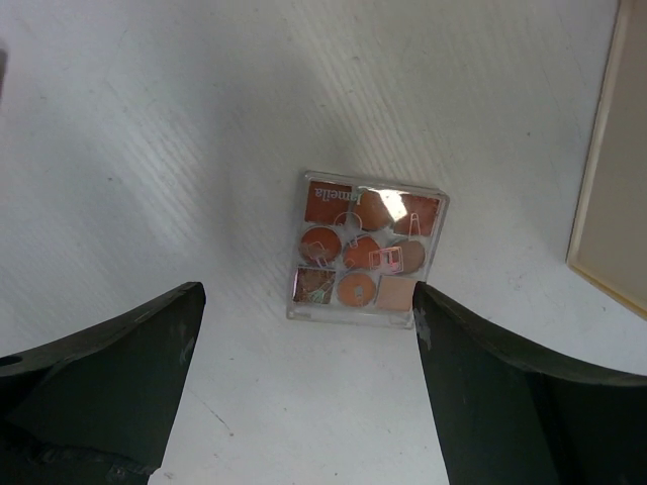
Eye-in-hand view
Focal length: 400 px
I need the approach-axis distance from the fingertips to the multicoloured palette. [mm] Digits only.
38
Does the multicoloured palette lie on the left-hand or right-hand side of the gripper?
right
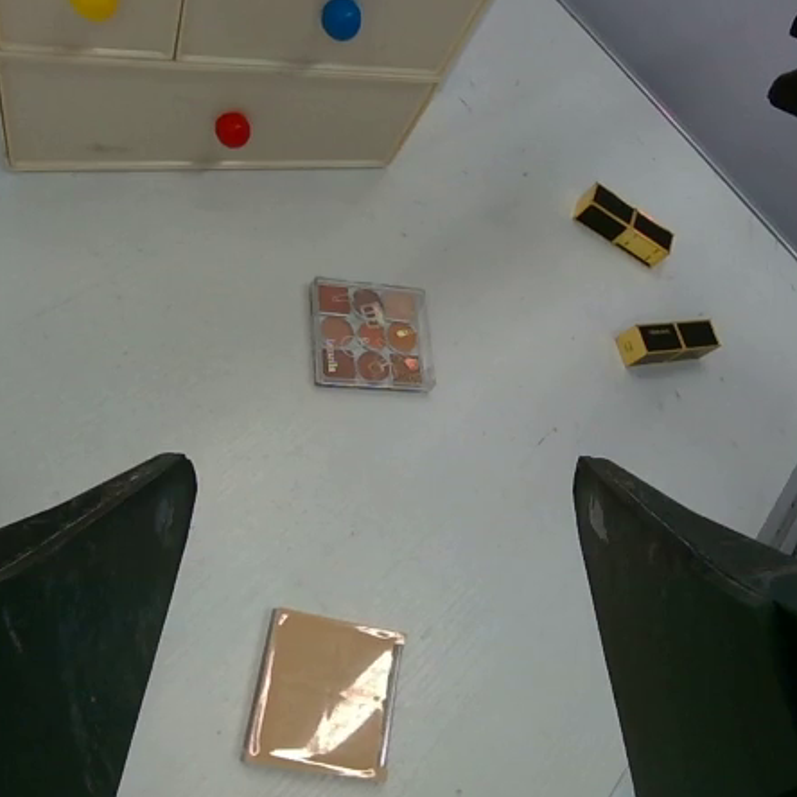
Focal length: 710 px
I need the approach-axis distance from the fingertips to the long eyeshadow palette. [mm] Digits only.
212
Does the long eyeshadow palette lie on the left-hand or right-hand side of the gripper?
left
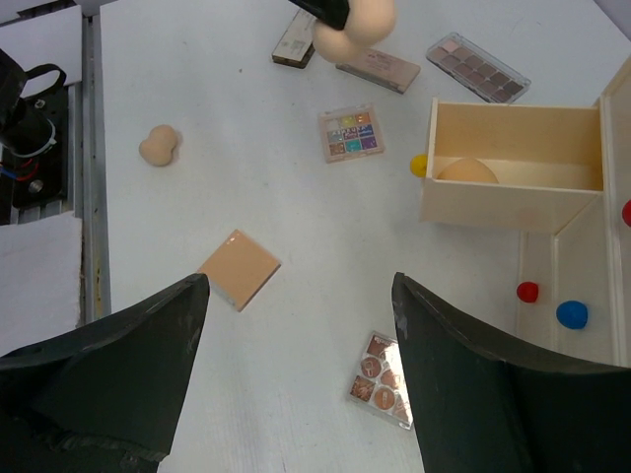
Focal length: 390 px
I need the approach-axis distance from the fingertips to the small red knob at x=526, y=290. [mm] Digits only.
102
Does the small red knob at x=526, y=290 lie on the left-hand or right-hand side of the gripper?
right
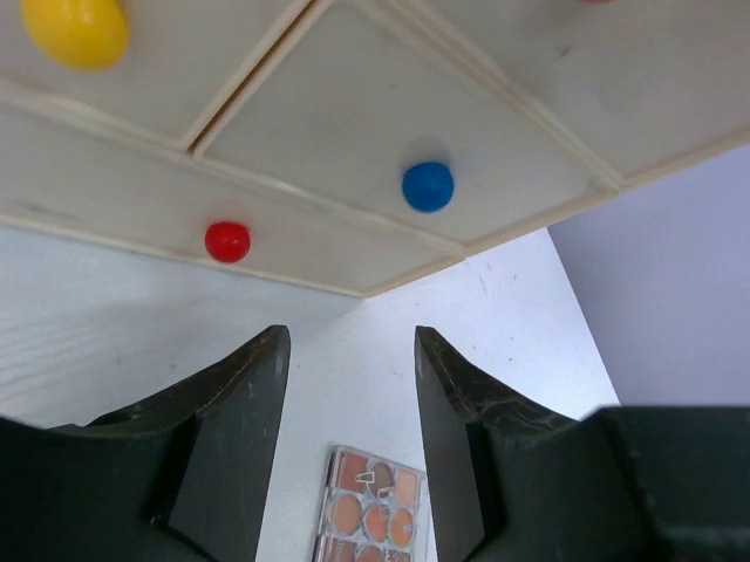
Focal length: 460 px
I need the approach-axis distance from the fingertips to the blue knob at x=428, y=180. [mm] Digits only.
49
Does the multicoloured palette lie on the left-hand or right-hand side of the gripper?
right
